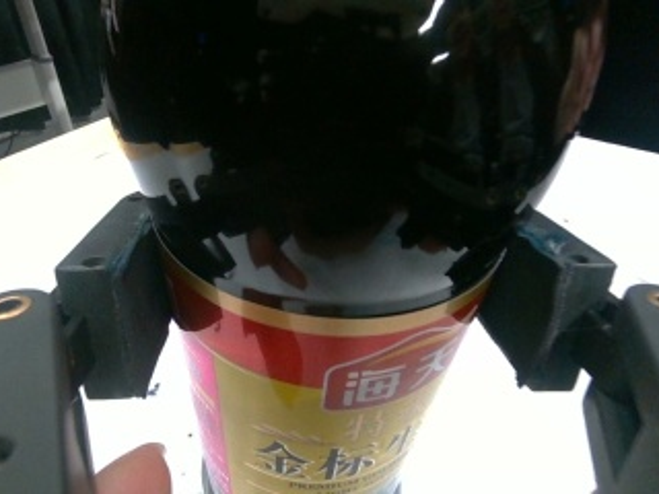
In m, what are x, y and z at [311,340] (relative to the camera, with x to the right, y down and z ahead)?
(-0.003, 0.016, 0.075)

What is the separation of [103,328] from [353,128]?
0.054m

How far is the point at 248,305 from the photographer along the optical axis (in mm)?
73

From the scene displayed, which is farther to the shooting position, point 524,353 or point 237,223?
point 524,353

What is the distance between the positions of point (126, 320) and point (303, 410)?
0.123 ft

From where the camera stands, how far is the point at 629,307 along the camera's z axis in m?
0.074

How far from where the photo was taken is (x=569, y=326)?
3.28 inches

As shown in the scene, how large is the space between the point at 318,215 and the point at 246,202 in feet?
0.033

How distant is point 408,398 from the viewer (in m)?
0.091

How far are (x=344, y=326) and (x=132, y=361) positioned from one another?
39 mm

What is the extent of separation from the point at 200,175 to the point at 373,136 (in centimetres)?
2.4

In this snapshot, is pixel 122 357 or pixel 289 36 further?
pixel 122 357

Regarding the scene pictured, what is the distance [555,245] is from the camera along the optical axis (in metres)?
0.086

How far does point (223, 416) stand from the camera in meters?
0.096

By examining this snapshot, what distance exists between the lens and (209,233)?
0.218 feet

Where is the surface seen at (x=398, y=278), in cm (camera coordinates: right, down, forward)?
(1.0, 0.5, 7.0)

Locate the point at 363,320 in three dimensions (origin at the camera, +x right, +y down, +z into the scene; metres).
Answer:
(0.005, 0.012, 0.073)

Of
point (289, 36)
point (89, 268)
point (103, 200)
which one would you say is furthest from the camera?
point (103, 200)

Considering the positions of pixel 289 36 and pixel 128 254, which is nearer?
pixel 289 36

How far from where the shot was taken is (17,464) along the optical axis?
4.4 cm

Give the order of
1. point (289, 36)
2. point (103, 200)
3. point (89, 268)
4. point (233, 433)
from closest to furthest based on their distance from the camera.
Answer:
point (289, 36), point (89, 268), point (233, 433), point (103, 200)

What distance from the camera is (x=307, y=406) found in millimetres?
85
